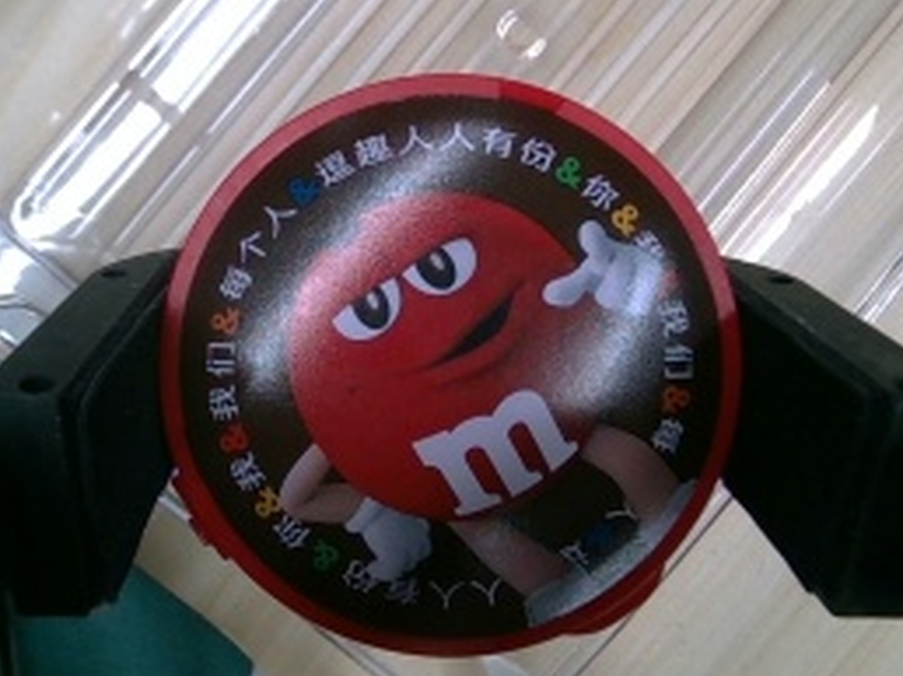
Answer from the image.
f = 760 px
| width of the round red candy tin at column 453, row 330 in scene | 5.7 cm |
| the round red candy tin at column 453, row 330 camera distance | 7.2 cm |
